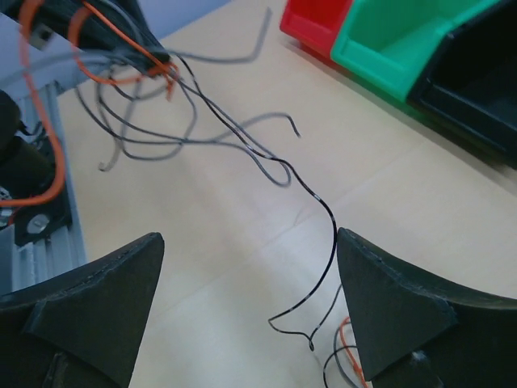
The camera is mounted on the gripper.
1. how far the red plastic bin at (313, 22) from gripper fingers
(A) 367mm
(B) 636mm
A
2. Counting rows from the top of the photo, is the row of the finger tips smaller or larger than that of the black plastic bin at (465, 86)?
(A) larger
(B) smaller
A
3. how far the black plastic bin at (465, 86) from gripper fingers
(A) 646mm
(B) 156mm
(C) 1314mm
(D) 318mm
D
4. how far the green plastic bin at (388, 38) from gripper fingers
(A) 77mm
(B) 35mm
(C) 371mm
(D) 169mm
C
